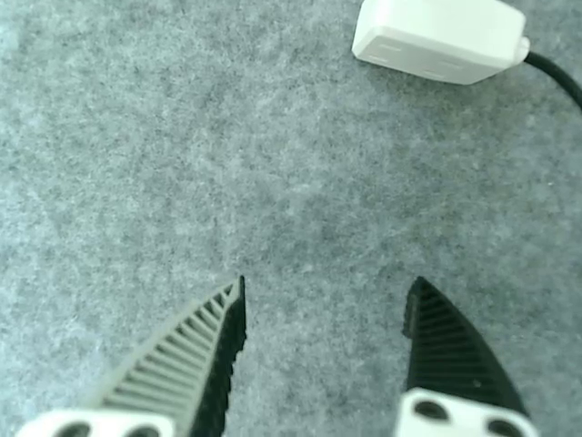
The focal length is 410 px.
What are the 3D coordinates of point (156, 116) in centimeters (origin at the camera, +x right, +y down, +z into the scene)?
(-5.0, -3.9, 15.5)

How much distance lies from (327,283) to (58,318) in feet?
0.34

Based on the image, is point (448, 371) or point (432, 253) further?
point (432, 253)

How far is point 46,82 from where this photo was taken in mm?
154

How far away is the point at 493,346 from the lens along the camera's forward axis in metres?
0.16

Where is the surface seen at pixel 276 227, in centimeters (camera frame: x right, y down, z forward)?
(-0.5, 0.3, 15.9)

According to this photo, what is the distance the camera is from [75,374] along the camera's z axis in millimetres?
159

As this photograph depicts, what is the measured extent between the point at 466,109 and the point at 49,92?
0.519 ft

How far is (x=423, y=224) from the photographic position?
161 millimetres

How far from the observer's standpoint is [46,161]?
15.5 centimetres

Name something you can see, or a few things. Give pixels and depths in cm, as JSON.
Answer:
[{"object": "white socket", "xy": [440, 38], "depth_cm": 13.1}]

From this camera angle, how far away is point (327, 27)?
15.6cm

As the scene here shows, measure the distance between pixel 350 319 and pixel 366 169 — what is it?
59mm

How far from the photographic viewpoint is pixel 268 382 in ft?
0.53

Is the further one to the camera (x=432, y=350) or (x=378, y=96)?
(x=378, y=96)

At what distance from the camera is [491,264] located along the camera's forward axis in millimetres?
163

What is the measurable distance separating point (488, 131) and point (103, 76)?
0.15 meters
